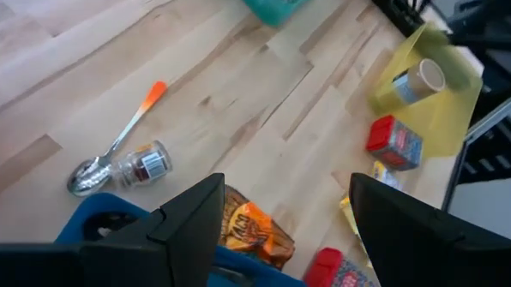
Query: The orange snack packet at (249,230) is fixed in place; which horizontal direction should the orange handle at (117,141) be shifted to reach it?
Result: right
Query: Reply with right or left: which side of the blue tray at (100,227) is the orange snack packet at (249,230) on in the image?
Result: right
